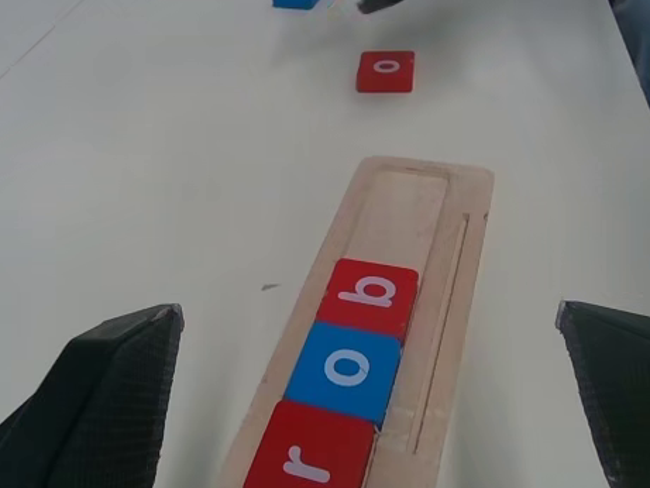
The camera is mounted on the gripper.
**Would the long pale wooden tray at (442, 397) be farther from the viewpoint than the spot at (426, 144)?**
No.

**What's the camera depth reading for the spot at (601, 289)?**
Roughly 0.191 metres.

**What's the distance from my viewpoint to the spot at (598, 284)?**
Roughly 0.193 metres.

**camera to the spot at (529, 191) distance pls**
Roughly 0.229 metres.

**Any idea how far the spot at (226, 272) is from the spot at (529, 191)?**
Roughly 0.126 metres.

**how far away is the spot at (498, 476) from the camera in this shot**
Roughly 0.147 metres.

**Depth to the spot at (226, 272), please.**
Roughly 0.208 metres.

